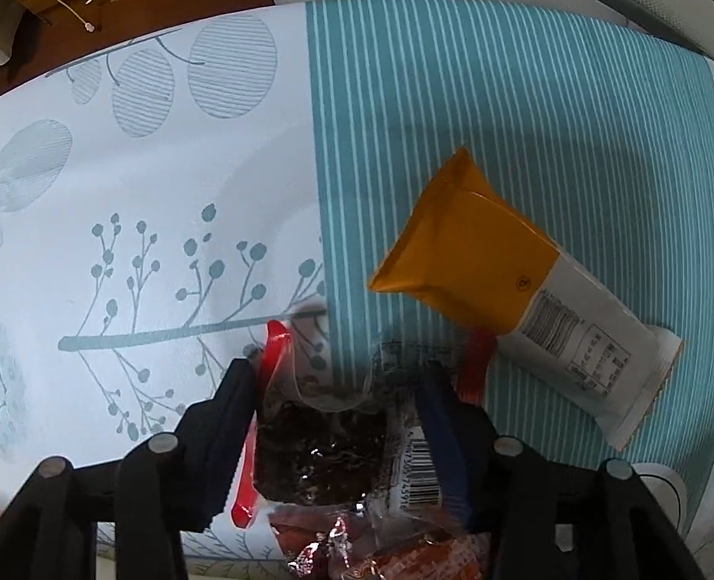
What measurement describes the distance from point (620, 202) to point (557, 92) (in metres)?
0.050

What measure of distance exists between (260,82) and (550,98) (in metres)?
0.108

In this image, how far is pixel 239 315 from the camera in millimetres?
123

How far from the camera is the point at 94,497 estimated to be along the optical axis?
6.1 centimetres

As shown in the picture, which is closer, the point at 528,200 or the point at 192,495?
the point at 192,495

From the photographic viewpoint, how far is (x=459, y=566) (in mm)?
100

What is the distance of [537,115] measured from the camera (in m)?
0.125

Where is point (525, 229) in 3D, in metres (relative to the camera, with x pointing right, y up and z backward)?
(0.050, 0.017, -0.108)

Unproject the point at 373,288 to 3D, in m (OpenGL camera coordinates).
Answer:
(0.005, 0.001, -0.113)

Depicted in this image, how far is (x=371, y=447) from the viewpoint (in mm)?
116

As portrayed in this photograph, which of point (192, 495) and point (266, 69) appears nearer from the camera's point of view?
point (192, 495)

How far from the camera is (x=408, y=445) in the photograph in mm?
119

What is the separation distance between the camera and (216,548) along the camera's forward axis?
13.1 cm

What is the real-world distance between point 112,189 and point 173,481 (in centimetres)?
10.3

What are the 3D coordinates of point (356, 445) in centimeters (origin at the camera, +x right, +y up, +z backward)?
(0.0, -4.8, -11.4)

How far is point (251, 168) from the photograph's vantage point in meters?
0.120

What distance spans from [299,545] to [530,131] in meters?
0.175

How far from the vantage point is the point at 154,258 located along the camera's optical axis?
0.393 feet

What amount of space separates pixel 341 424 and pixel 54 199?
0.440ft

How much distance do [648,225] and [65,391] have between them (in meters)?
0.251
